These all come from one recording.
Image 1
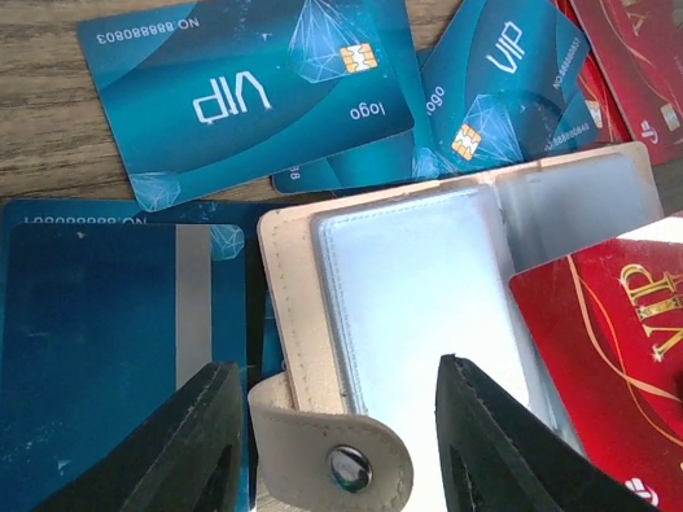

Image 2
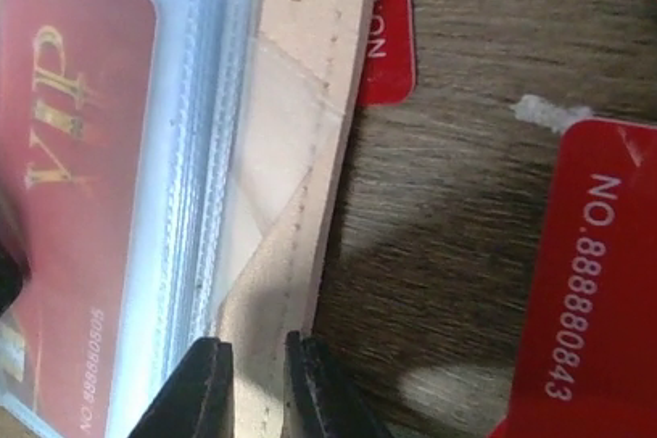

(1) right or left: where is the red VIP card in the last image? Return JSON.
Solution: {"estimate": "right"}
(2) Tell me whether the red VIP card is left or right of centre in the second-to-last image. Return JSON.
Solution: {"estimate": "right"}
